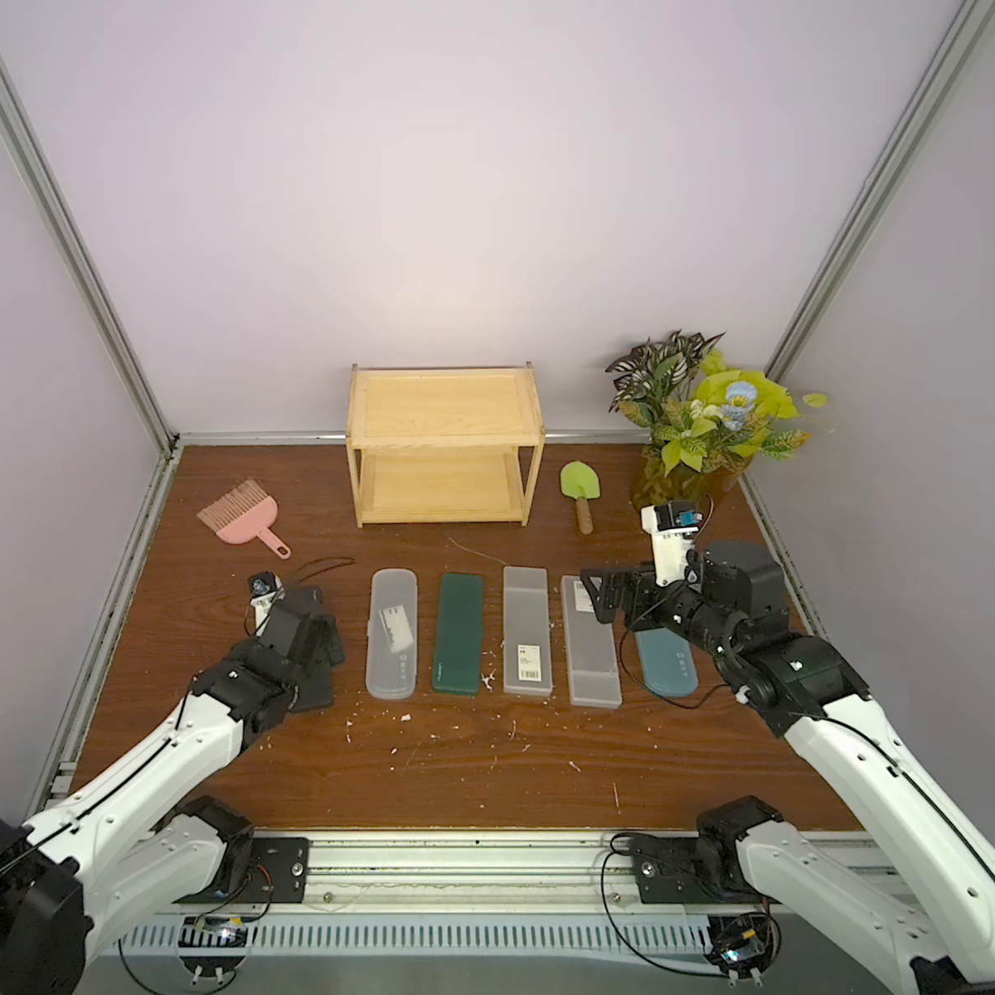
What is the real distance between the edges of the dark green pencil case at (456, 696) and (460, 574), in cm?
19.9
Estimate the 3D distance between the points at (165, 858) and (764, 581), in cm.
61.4
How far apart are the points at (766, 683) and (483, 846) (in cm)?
45.0
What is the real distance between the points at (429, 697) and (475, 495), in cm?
38.2
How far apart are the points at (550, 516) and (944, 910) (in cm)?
73.3
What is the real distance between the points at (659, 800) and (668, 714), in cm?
12.3
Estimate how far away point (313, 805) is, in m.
0.811
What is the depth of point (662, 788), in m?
0.813
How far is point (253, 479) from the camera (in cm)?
116.3
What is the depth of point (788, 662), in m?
0.518
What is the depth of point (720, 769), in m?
0.827
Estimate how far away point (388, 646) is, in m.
0.937
